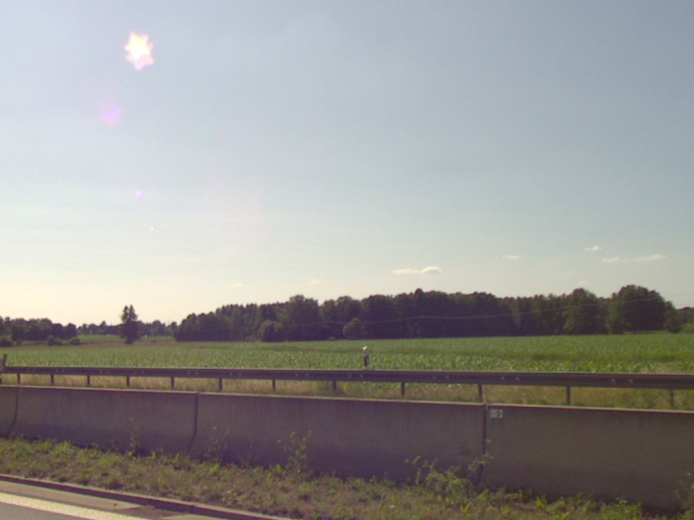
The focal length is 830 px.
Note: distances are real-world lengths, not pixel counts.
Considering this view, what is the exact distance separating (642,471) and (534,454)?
33.9 inches

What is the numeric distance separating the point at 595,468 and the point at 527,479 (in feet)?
1.79

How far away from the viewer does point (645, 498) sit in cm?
694

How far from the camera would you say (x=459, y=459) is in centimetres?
781

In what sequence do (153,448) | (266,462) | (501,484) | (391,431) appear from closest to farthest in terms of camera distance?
(501,484) < (391,431) < (266,462) < (153,448)

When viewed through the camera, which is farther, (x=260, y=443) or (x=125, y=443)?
(x=125, y=443)

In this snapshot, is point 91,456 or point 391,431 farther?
point 91,456

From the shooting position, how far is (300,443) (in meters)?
8.76

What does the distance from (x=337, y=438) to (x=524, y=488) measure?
1971 millimetres

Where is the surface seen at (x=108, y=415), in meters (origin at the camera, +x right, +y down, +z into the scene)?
(-3.06, 1.93, 10.25)

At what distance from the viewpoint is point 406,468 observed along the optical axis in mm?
7991

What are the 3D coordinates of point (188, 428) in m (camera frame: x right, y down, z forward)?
(-1.86, 1.93, 9.56)

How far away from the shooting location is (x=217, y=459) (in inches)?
353

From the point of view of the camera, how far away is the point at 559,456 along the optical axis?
7427 millimetres

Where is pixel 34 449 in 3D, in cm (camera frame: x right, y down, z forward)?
(-406, 239, 1019)

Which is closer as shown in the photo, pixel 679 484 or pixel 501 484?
pixel 679 484

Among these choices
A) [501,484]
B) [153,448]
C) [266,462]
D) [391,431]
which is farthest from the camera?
[153,448]

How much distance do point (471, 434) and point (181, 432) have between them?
3.56 m

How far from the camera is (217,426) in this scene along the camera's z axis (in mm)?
9301

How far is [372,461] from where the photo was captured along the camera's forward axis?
8262mm

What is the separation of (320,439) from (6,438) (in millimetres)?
5233

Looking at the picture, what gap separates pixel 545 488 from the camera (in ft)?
24.0

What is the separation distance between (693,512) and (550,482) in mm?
1065
